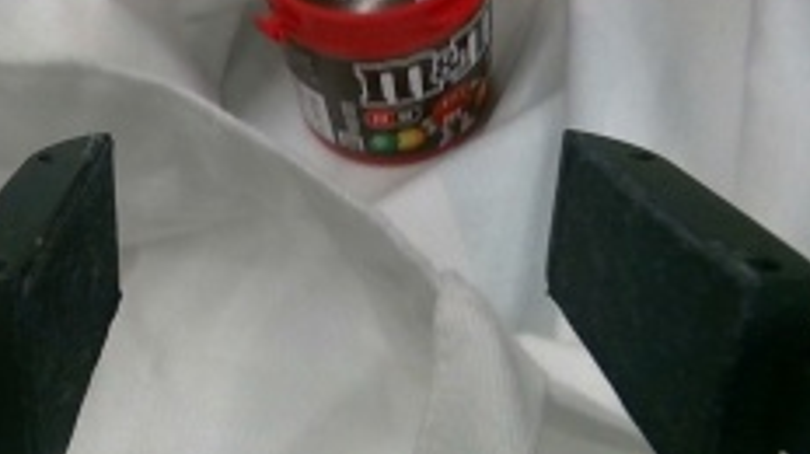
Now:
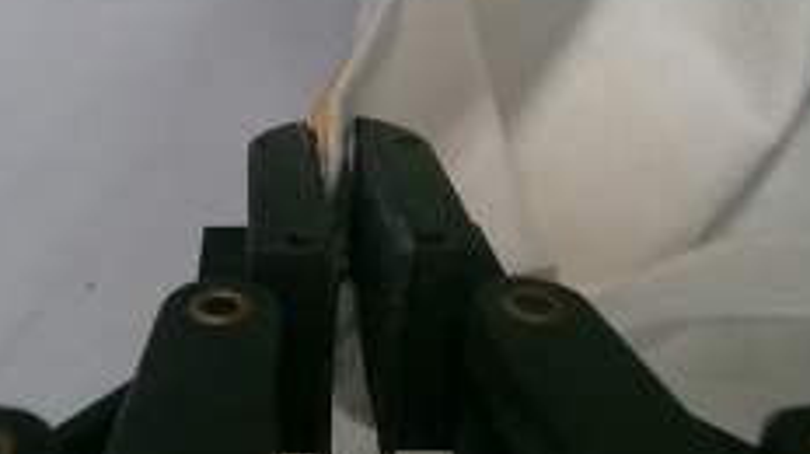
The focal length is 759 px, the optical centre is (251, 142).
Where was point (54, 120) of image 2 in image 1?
out of view
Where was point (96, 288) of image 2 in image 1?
out of view
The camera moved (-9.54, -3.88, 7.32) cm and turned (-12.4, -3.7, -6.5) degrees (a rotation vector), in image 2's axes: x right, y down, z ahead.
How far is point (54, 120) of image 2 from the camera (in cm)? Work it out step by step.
Same point in image 1: out of view, so can't triangulate
Depth by eye ≈ 22.6 cm
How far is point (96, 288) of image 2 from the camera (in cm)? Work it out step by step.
Same point in image 1: out of view, so can't triangulate
Depth by eye ≈ 20.2 cm
